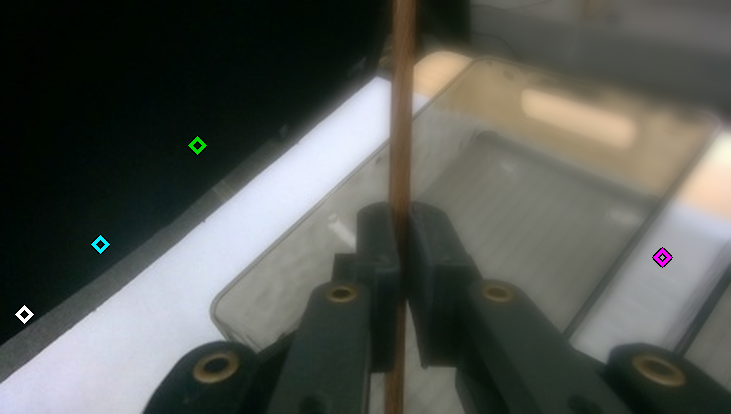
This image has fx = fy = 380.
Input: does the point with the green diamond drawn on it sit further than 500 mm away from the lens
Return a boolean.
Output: True
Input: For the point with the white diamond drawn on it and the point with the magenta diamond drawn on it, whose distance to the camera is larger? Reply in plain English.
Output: For the point with the white diamond drawn on it versus the point with the magenta diamond drawn on it, the deeper object is the point with the white diamond drawn on it.
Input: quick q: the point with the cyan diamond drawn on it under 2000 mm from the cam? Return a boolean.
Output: True
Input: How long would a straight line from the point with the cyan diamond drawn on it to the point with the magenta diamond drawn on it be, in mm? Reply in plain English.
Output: The point with the cyan diamond drawn on it and the point with the magenta diamond drawn on it sit about 1262 mm from each other.
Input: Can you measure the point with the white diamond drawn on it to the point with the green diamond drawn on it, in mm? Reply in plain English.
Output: Taking depth into account, the point with the white diamond drawn on it and the point with the green diamond drawn on it are 699 mm apart.
